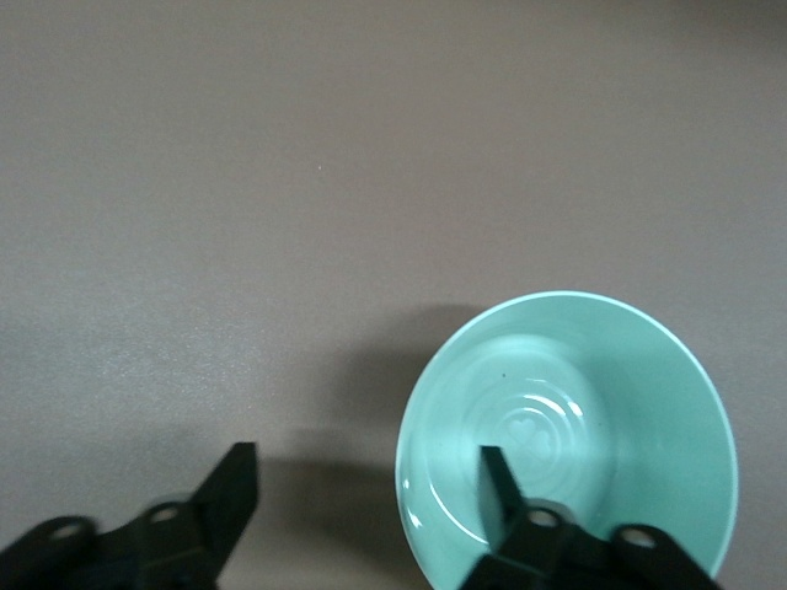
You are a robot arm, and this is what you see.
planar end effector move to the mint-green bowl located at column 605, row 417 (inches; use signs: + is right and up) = [4.0, 0.3]
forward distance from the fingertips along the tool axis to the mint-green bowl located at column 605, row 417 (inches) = 1.8
